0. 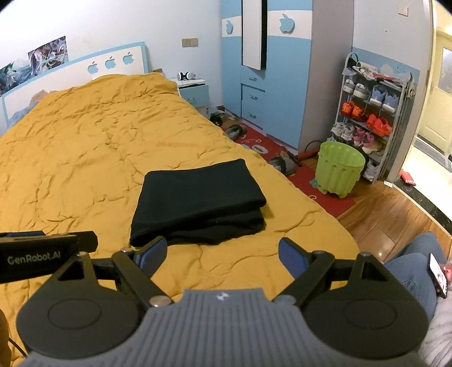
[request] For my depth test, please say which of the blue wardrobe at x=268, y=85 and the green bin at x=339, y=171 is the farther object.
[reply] blue wardrobe
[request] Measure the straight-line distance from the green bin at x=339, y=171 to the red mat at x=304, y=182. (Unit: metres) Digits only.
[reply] 0.3
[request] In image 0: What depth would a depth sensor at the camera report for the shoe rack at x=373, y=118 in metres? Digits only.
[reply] 1.1
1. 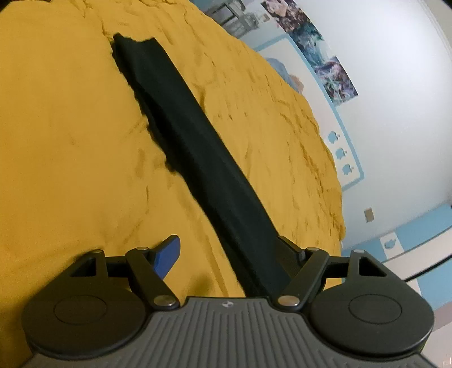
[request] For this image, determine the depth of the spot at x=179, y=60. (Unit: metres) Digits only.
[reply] 0.4
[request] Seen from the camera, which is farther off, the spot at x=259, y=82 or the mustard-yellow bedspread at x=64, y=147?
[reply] spot at x=259, y=82
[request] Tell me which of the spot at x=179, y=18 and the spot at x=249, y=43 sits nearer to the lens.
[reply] spot at x=179, y=18
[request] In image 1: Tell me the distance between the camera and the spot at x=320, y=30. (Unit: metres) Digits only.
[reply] 1.4
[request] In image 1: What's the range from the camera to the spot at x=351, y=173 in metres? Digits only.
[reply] 1.8
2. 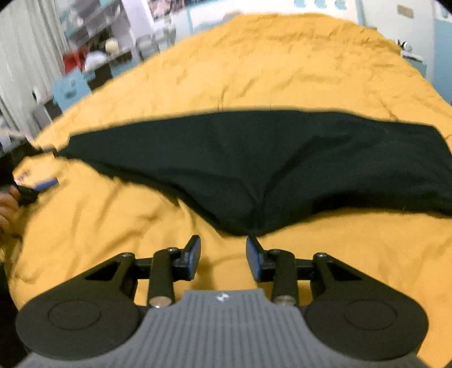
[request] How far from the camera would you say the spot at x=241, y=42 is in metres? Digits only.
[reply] 1.0
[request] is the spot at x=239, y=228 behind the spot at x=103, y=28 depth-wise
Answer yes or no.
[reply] No.
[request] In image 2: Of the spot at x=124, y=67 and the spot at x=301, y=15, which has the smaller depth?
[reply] spot at x=301, y=15
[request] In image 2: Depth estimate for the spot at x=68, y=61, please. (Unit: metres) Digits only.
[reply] 1.8
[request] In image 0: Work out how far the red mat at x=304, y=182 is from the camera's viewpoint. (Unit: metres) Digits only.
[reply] 1.4
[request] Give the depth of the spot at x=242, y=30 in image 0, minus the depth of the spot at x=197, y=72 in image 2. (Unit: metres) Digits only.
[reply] 0.8
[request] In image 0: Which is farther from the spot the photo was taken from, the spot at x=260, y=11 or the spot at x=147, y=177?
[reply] spot at x=260, y=11
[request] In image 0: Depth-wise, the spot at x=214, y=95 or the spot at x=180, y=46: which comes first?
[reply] spot at x=180, y=46
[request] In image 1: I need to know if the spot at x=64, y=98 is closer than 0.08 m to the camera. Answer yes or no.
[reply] No.
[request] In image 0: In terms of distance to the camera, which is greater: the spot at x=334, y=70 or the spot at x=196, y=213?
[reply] spot at x=334, y=70
